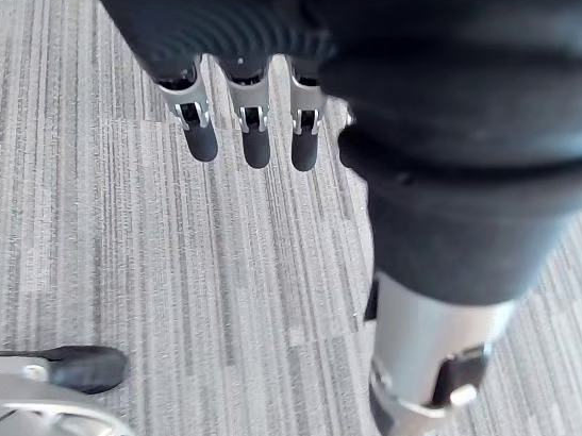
Question: In this picture, how far from the camera is the surface at (103, 271)?
(a) 246mm (b) 116mm (c) 524mm (d) 54mm
Answer: c

Question: In this picture, how far from the camera is the surface at (55, 78)?
(a) 152mm (b) 582mm (c) 297mm
Answer: b

Question: In this picture, how far from the camera is the surface at (303, 268)?
(a) 690mm (b) 328mm
Answer: a

Question: In this picture, how far from the camera is the surface at (470, 362)?
(a) 50mm (b) 167mm (c) 112mm (d) 74mm
Answer: d

Question: In this picture, how far from the camera is the surface at (220, 48)?
(a) 119mm (b) 64mm (c) 34mm
Answer: b

Question: In this picture, how far from the camera is the surface at (275, 264)?
(a) 663mm (b) 1267mm (c) 4626mm (d) 2421mm
Answer: a

Question: Now find how far the surface at (275, 264) is from the surface at (303, 268).
(a) 18mm (b) 9mm (c) 67mm (d) 35mm
Answer: c

